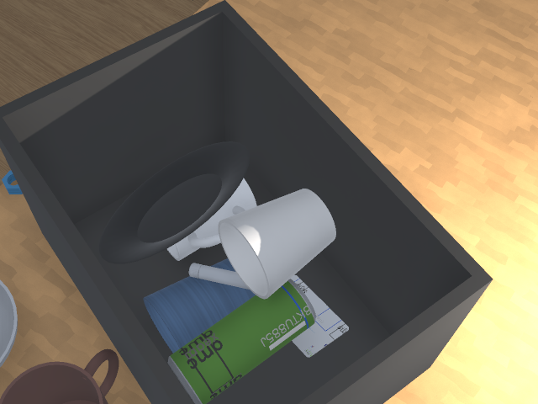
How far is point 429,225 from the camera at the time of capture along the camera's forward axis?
591 millimetres

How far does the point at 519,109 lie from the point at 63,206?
0.60 meters

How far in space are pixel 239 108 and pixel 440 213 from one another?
27.3 centimetres

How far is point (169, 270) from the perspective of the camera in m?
0.80

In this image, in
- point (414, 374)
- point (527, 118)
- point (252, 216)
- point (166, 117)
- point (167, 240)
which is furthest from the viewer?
point (527, 118)

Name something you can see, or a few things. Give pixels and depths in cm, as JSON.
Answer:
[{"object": "can", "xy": [241, 342], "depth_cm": 62.2}]

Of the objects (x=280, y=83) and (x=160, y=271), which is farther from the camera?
(x=160, y=271)

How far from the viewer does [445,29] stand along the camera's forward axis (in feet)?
3.33

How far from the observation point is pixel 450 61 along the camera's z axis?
0.98 metres

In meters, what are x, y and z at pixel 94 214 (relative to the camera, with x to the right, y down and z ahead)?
(-0.205, 0.014, 0.834)

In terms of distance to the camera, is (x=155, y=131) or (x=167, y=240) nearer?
(x=167, y=240)

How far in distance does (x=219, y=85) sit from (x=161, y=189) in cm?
13.5

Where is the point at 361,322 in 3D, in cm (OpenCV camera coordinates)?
(10.1, 13.2, 77.5)

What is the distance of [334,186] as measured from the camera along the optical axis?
0.70 meters

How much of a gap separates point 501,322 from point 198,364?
361 millimetres

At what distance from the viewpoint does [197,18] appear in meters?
0.70

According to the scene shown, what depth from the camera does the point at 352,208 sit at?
68.9 cm

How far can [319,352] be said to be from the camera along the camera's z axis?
2.482 feet
